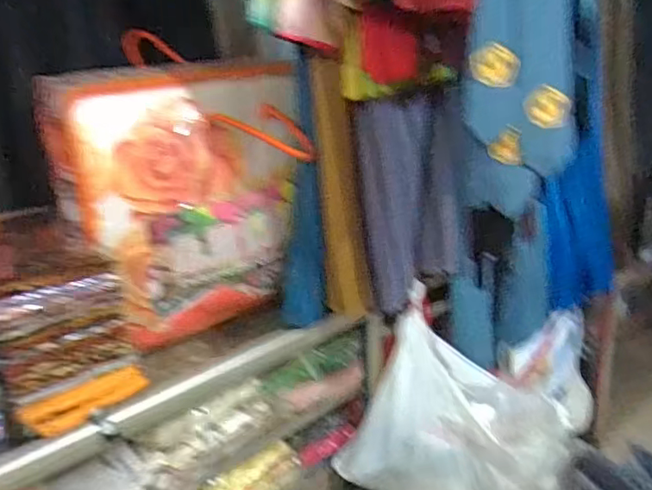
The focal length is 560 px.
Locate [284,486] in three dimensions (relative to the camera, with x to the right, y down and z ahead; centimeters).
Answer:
(-8.7, 50.5, 116.9)

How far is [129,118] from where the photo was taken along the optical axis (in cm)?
84.7

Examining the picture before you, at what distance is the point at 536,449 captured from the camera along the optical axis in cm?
107.3

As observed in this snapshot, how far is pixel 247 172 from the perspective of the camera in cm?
96.6

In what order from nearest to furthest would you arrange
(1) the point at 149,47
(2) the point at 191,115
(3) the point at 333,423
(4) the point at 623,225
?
(2) the point at 191,115 < (1) the point at 149,47 < (3) the point at 333,423 < (4) the point at 623,225

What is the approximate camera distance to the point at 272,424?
3.591ft

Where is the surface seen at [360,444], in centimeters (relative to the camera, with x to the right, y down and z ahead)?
(7.2, 42.3, 118.5)

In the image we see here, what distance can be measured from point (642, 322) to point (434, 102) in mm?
1468

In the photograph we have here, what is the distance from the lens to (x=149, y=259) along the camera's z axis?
0.909m

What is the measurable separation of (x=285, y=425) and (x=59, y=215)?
0.582m

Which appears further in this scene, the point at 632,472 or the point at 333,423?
the point at 333,423

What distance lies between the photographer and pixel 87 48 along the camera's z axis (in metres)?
1.040

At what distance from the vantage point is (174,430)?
954 millimetres

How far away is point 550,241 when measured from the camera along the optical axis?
141.6cm

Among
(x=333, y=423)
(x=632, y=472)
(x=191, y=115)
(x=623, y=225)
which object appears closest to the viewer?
(x=632, y=472)

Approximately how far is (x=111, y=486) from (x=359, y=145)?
0.695m

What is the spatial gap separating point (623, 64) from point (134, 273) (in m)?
1.481

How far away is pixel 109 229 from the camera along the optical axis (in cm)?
86.4

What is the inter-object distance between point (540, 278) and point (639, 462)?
713 millimetres

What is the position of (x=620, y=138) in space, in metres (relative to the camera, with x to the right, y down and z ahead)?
(0.892, -0.323, 1.695)

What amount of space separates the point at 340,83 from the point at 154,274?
43.1 centimetres

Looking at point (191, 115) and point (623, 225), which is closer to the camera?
point (191, 115)

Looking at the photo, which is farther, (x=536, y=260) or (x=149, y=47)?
(x=536, y=260)
